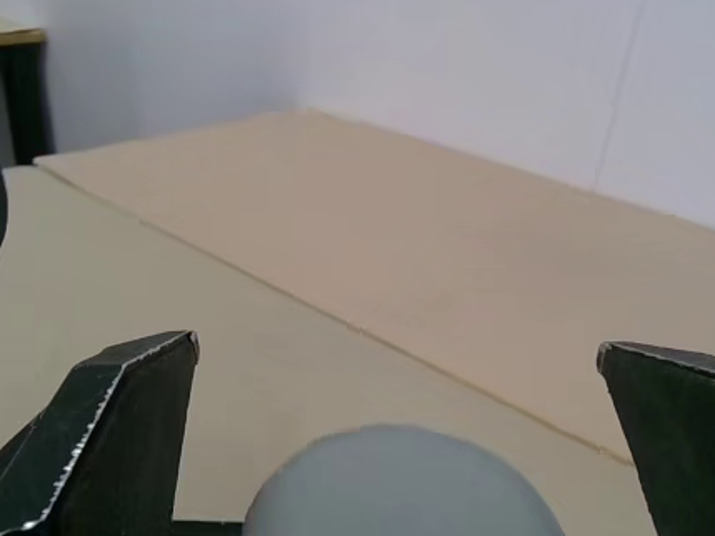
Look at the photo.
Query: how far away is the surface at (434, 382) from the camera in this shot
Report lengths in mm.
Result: 377 mm.
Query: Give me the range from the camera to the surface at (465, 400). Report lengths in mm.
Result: 364 mm.
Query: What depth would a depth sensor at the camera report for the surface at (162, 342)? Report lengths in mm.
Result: 89 mm.
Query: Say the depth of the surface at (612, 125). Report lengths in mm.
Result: 693 mm.
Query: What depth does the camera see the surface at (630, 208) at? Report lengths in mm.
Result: 678 mm.
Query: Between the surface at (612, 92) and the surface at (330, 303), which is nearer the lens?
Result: The surface at (330, 303).
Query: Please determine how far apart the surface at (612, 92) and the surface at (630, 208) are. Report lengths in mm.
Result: 122 mm.
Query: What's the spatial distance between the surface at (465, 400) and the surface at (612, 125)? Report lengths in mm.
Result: 446 mm.
